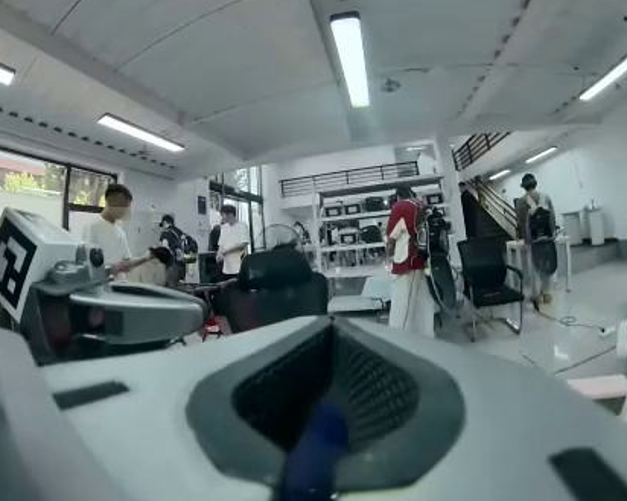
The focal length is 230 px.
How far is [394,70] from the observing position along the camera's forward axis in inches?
74.93

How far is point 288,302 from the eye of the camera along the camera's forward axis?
3.709 feet

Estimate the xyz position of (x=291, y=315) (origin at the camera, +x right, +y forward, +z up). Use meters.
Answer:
(-0.107, 1.118, -0.316)

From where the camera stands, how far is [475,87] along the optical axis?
2.08 meters

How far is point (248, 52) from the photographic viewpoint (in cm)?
157.7

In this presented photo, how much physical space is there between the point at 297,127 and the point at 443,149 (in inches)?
92.24

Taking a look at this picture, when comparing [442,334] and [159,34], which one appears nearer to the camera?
[159,34]

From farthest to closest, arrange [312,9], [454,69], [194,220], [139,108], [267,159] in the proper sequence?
[194,220]
[267,159]
[139,108]
[454,69]
[312,9]

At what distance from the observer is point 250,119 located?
9.160 ft

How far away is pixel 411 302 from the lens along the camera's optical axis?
1.89 m

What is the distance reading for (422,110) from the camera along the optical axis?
8.970 feet

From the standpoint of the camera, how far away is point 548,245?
79.43 inches

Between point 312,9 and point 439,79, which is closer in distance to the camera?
point 312,9

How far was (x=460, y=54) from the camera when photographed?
153.6 centimetres

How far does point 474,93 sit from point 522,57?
969mm

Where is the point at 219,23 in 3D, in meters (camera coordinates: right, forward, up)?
(-0.790, 1.212, 1.707)

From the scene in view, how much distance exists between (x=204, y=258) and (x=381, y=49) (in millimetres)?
4994

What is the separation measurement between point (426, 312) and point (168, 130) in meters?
3.92

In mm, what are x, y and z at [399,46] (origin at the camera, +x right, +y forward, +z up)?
(785, 1541, 1891)

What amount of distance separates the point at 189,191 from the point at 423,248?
15.561 ft

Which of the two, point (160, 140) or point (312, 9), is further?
point (160, 140)

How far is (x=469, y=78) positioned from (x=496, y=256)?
2.17m

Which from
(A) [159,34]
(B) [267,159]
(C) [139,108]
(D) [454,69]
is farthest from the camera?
(B) [267,159]
